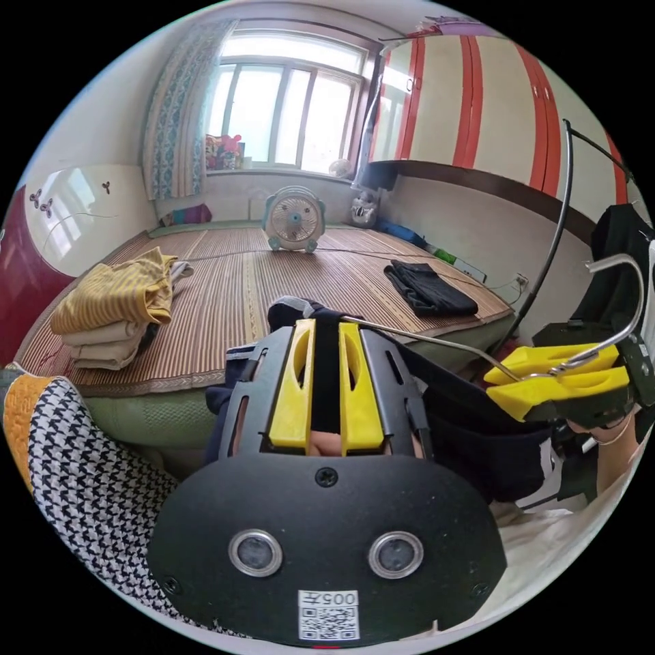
Looking at this photo, what's the depth of the spot at pixel [328, 184]?
~198.4cm
Depth reading at the bamboo mat seen at [273, 273]?
~82.6cm
Find the small fan. Give the pixel, then the depth in cm.
[295, 220], 101.1cm
